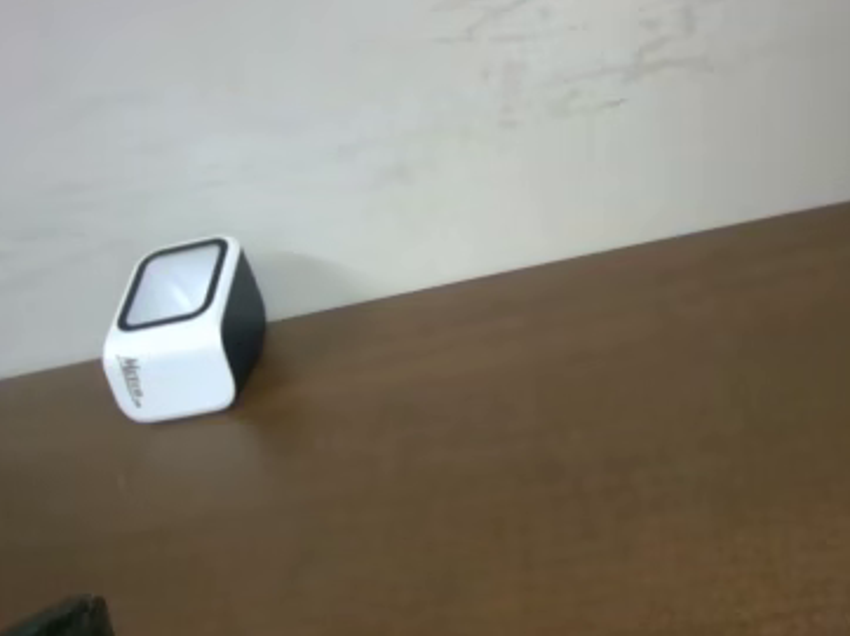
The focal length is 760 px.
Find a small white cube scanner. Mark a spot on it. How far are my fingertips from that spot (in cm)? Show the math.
Where the fingertips would meet: at (480, 635), depth ≈ 9.5 cm
Small white cube scanner: at (184, 343), depth ≈ 51.1 cm
Forward = object depth - fingertip depth = 51.1 - 9.5 = 41.6 cm
Right of the fingertips ≈ -20.0 cm
Down from the fingertips ≈ -4.3 cm
Straight-line distance = √(forward² + right² + down²) = √(41.6² + (-20.0)² + (-4.3)²) = 46.4 cm
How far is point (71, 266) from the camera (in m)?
0.632
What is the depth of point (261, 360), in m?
0.590
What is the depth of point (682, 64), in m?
0.547
